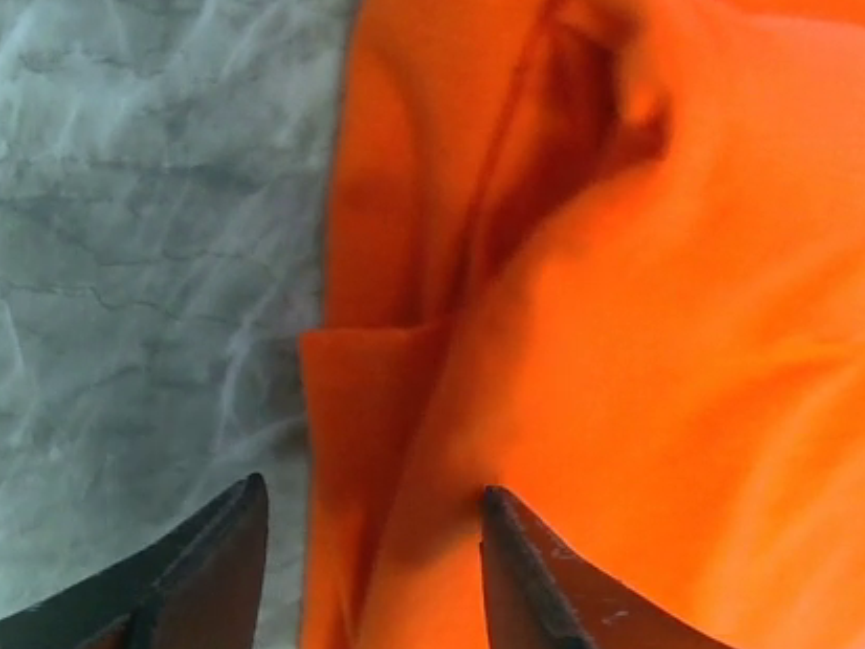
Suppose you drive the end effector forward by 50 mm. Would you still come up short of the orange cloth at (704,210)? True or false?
False
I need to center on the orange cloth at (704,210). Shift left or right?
That's right.
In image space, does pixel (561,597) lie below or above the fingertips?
In the camera image, pixel (561,597) is below the fingertips.
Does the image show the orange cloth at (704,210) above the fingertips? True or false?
True.
